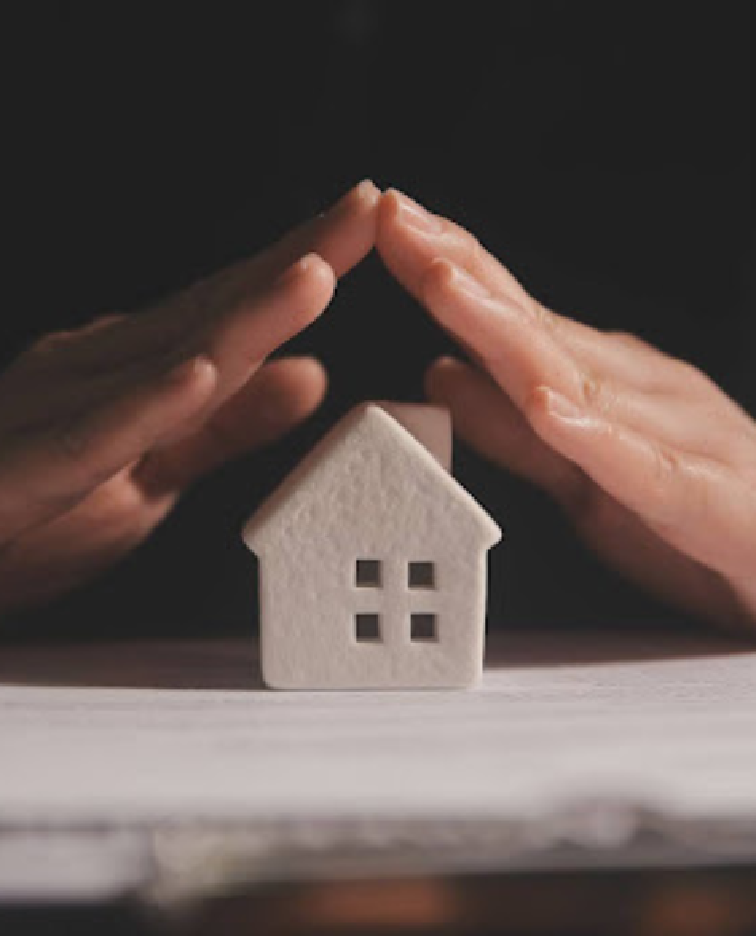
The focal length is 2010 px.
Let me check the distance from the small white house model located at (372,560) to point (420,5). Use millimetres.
212

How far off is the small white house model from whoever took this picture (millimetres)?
482

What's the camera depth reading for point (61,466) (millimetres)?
467

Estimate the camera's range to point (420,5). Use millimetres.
616

